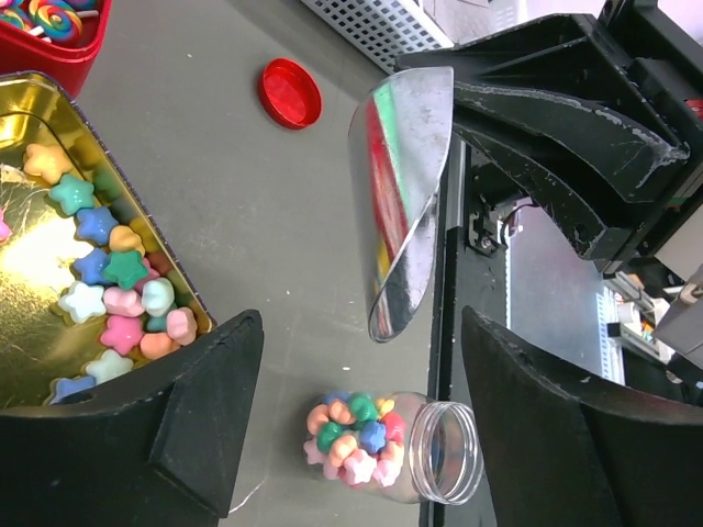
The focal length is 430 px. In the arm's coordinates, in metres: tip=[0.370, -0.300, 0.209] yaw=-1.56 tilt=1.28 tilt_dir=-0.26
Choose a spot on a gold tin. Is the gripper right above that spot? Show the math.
Gold tin: at (28, 275)
Going straight down, the gripper lands at: (359, 319)
Error right in the image ~ -0.090 m
Error up in the image ~ 0.038 m
Image right, in the arm's axes = (cos(yaw), sin(yaw)) = (cos(-1.56), sin(-1.56)) = (0.011, -1.000)
Image up, in the arm's axes = (-sin(yaw), cos(yaw)) = (1.000, 0.011)
Move = error right * image right + error up * image up = -0.090 * (0.011, -1.000) + 0.038 * (1.000, 0.011) = (0.037, 0.090) m
Goal = tip + move = (0.370, -0.300) + (0.037, 0.090) = (0.407, -0.210) m
Length of the move = sqrt(0.037**2 + 0.090**2) = 0.097 m
Lined up (within 0.02 m)? 0.097 >= 0.02, so no
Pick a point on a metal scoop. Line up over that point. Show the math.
Metal scoop: at (401, 198)
Going straight down, the gripper lands at: (359, 319)
Error right in the image ~ -0.014 m (measured parallel to the ground, though from here the point appears right of the landing spot)
Error up in the image ~ 0.029 m
Image right, in the arm's axes = (cos(yaw), sin(yaw)) = (cos(-1.56), sin(-1.56)) = (0.011, -1.000)
Image up, in the arm's axes = (-sin(yaw), cos(yaw)) = (1.000, 0.011)
Move = error right * image right + error up * image up = -0.014 * (0.011, -1.000) + 0.029 * (1.000, 0.011) = (0.029, 0.014) m
Goal = tip + move = (0.370, -0.300) + (0.029, 0.014) = (0.399, -0.286) m
Length of the move = sqrt(0.029**2 + 0.014**2) = 0.032 m
Lined up before moving (within 0.02 m)? 0.032 >= 0.02, so no
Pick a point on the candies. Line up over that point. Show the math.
Candies: at (115, 291)
Going straight down, the gripper lands at: (359, 319)
Error right in the image ~ -0.048 m
Error up in the image ~ 0.034 m
Image right, in the arm's axes = (cos(yaw), sin(yaw)) = (cos(-1.56), sin(-1.56)) = (0.011, -1.000)
Image up, in the arm's axes = (-sin(yaw), cos(yaw)) = (1.000, 0.011)
Move = error right * image right + error up * image up = -0.048 * (0.011, -1.000) + 0.034 * (1.000, 0.011) = (0.033, 0.048) m
Goal = tip + move = (0.370, -0.300) + (0.033, 0.048) = (0.403, -0.252) m
Length of the move = sqrt(0.033**2 + 0.048**2) = 0.058 m
Lined up before moving (within 0.02 m)? 0.058 >= 0.02, so no
